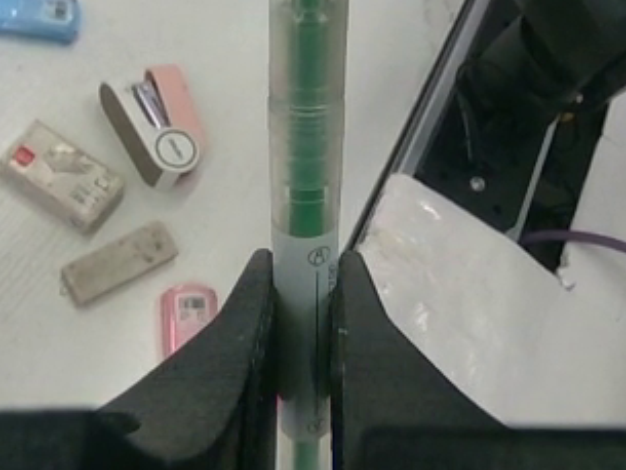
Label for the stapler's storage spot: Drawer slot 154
What's the camera's distance to the green pen located at (304, 111)? Answer in a sentence.
=> From the lens, the green pen located at (304, 111) is about 108 millimetres away.
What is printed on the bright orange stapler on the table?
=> The stapler isn't orange; it is pink and white, with a round mark near one end.
Say how far the green pen located at (304, 111) is from the pink stapler located at (157, 122). Answer in a sentence.
=> Between the green pen located at (304, 111) and the pink stapler located at (157, 122), the distance is 318 millimetres.
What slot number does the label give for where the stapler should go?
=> Slot 154
Estimate the distance from the camera to the pink stapler located at (157, 122). Answer in a sentence.
=> The distance between the camera and the pink stapler located at (157, 122) comes out to 412 millimetres.
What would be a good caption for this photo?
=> A gripper holds up a pen above a white table scattered with stationery.
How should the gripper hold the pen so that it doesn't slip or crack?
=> Firmly but gently, around the barrel
What's the spatial distance between the tan eraser located at (60, 175) and the grey eraser located at (118, 267)? Answer in a sentence.
=> A string stretched from the tan eraser located at (60, 175) to the grey eraser located at (118, 267) would measure 53 millimetres.
